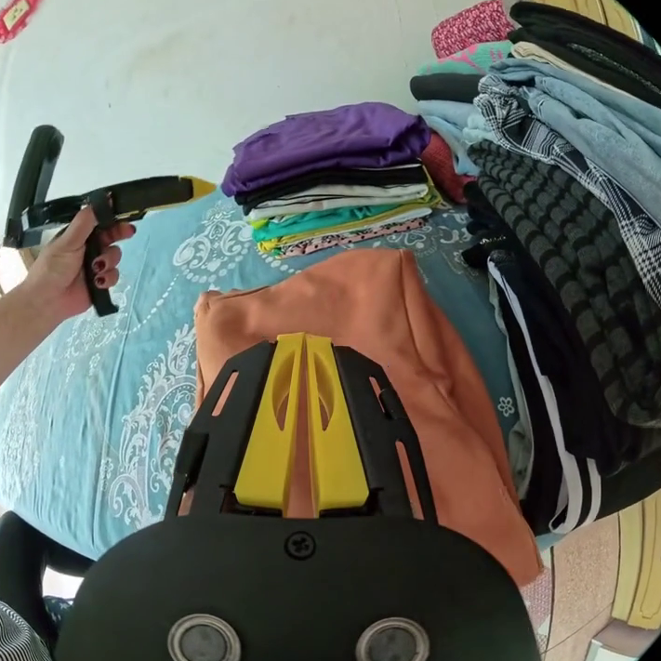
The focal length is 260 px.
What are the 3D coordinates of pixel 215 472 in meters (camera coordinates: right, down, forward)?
(-0.030, 0.038, 0.058)

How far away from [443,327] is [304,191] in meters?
0.278

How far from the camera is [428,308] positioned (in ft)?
0.902

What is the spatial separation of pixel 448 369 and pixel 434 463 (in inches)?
3.96

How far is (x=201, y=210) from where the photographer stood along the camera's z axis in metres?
0.659

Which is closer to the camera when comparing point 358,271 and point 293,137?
point 358,271

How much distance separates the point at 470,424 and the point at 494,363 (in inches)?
4.36

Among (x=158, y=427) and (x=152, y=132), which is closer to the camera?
(x=158, y=427)

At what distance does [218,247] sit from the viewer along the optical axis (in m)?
0.537

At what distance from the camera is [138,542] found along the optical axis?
3.4 cm

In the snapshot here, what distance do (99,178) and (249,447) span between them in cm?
107.1

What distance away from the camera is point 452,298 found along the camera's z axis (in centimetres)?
35.8

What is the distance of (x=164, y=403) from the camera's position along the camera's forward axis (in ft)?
1.145

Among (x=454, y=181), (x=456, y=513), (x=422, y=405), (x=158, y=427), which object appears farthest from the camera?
(x=454, y=181)

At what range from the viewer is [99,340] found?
1.520 feet

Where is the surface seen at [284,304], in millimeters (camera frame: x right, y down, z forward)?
(-55, -32, 311)

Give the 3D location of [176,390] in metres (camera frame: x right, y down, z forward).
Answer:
(-0.244, 0.095, 0.358)

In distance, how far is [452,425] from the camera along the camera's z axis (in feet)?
0.710

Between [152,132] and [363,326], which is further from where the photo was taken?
[152,132]

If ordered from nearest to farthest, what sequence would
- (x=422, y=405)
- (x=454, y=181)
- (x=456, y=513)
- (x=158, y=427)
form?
(x=456, y=513) < (x=422, y=405) < (x=158, y=427) < (x=454, y=181)

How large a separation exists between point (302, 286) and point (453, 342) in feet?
0.613

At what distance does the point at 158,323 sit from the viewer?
44.6 cm

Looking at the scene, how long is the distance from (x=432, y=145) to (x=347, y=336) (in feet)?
1.597
